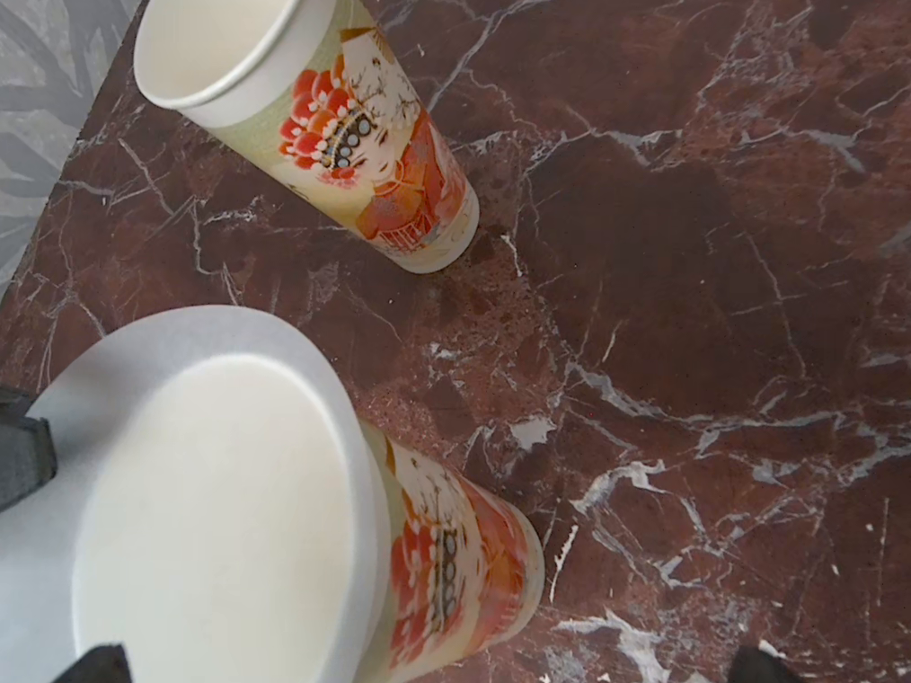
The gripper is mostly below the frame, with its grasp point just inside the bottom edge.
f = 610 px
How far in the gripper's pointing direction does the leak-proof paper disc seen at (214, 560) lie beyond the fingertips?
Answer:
The leak-proof paper disc seen at (214, 560): 40 mm.
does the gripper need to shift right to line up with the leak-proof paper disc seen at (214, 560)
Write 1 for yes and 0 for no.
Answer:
0
